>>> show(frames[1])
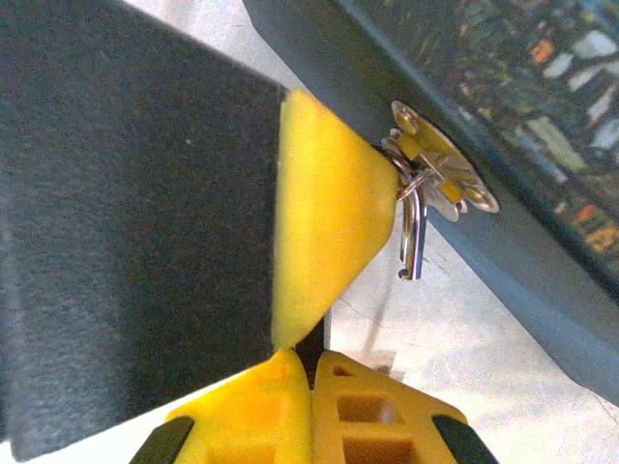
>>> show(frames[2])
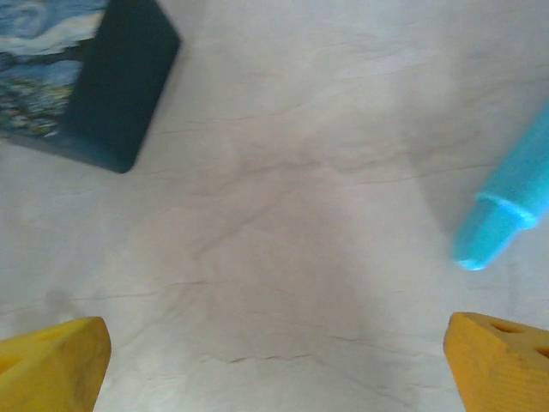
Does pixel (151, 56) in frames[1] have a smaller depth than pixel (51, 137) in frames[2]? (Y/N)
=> Y
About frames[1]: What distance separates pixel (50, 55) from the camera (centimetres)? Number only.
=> 3.7
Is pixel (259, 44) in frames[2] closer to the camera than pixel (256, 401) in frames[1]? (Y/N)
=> N
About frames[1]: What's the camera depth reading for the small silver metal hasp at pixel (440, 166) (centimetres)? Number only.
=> 7.2
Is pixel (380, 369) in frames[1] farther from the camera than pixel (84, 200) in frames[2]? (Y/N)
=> N
